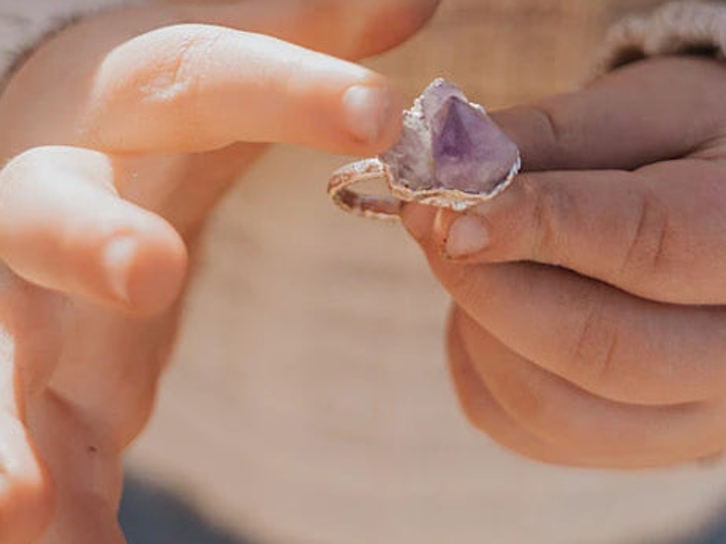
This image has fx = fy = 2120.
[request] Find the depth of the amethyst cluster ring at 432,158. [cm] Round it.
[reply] 31 cm.
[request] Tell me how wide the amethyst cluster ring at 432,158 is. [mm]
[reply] 17 mm.
